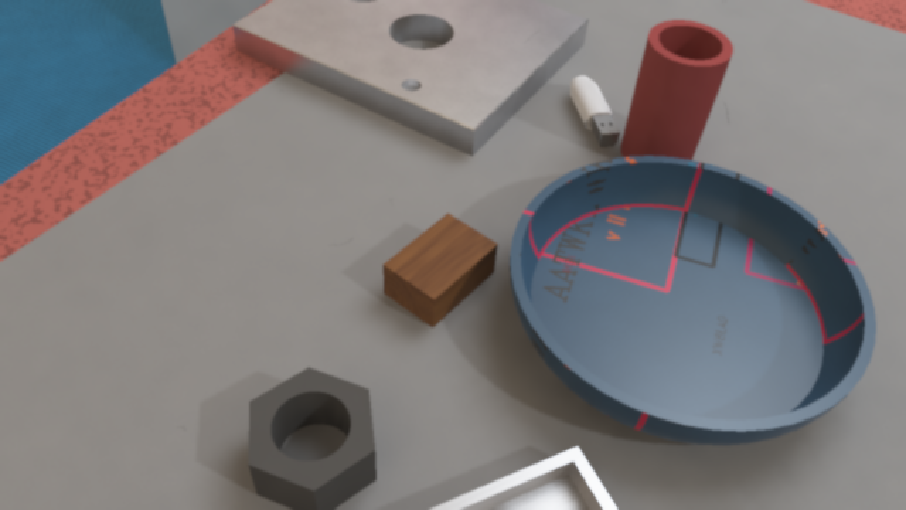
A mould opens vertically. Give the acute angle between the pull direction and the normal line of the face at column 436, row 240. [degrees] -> 0
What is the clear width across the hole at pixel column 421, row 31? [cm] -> 2.9
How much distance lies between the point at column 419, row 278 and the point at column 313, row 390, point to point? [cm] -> 5.2
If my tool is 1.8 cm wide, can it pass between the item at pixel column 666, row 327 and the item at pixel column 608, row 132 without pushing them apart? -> Yes.
